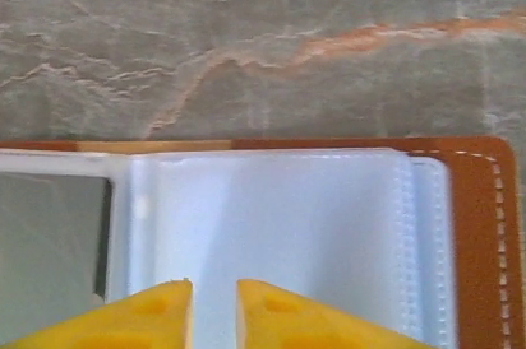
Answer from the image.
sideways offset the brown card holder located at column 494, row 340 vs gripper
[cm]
right 5.2
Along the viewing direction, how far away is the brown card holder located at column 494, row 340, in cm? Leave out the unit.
9.2
